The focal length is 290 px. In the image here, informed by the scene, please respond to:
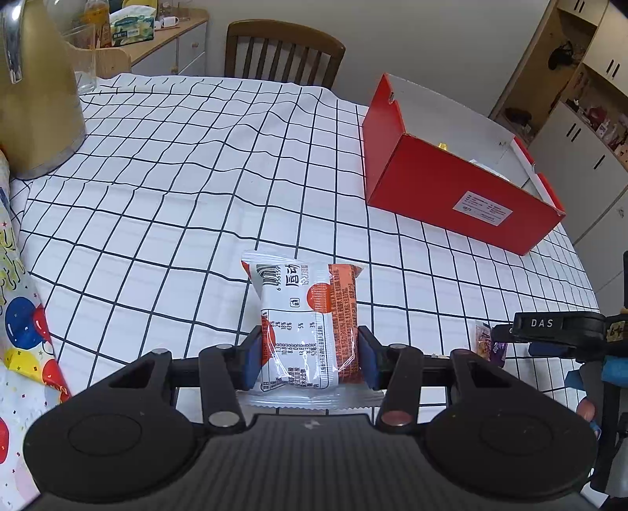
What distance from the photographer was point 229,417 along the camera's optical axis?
6.0 centimetres

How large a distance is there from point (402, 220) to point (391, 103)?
148 mm

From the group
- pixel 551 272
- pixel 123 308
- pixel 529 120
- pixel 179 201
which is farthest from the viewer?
pixel 529 120

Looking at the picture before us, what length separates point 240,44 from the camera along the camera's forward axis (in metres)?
0.862

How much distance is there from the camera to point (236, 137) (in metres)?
0.356

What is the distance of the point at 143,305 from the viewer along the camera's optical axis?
213 mm

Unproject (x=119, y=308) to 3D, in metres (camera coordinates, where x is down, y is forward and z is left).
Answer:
(0.039, 0.205, 0.159)

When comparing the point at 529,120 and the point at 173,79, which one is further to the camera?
the point at 529,120

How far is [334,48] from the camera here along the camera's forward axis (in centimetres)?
79.7

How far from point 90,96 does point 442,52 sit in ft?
3.878

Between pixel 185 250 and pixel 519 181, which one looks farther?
pixel 519 181

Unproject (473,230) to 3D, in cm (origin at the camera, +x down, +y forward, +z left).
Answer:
(-4.1, 34.7, -21.6)

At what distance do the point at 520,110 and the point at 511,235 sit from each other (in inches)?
115.39

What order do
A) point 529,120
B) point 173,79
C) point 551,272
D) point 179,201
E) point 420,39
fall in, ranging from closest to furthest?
point 179,201, point 551,272, point 173,79, point 420,39, point 529,120

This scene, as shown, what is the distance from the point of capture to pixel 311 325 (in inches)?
5.52

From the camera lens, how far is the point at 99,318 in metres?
0.195

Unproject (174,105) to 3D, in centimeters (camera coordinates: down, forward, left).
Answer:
(-24.7, 38.1, 21.5)

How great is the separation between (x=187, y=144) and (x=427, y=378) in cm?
36.8

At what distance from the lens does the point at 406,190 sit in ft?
1.018

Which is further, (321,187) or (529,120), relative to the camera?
(529,120)

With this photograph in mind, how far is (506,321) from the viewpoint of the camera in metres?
0.292

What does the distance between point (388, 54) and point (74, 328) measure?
1.227 metres

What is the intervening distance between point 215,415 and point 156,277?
203mm
